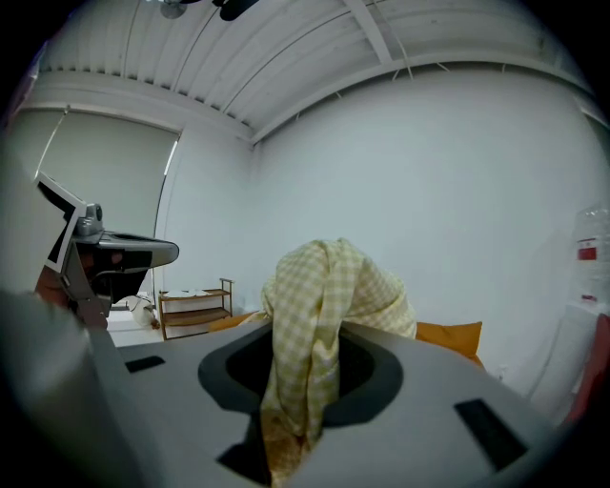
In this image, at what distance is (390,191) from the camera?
2.705ft

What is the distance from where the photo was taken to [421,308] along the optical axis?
2.092ft

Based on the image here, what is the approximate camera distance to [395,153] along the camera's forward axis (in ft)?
2.65

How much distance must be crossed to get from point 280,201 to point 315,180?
1.394ft

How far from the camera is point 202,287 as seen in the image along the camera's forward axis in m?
1.31

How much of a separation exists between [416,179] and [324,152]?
802 mm

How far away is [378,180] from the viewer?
0.87 metres

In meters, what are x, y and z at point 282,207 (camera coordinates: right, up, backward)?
(-0.225, 0.364, -1.400)

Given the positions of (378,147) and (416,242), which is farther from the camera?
(378,147)

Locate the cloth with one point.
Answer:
[318, 323]

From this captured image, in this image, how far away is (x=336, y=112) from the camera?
111.2 centimetres

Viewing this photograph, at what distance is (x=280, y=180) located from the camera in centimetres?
146.4

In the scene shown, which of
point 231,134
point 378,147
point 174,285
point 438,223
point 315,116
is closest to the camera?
point 438,223

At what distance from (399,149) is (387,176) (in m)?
0.24

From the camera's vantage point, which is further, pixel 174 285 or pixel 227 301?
pixel 227 301

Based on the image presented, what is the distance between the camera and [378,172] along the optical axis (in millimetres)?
876

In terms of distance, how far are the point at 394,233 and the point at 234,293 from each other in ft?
5.67

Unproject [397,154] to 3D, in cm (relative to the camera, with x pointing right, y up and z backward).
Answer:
(63.7, 61.1, -79.5)
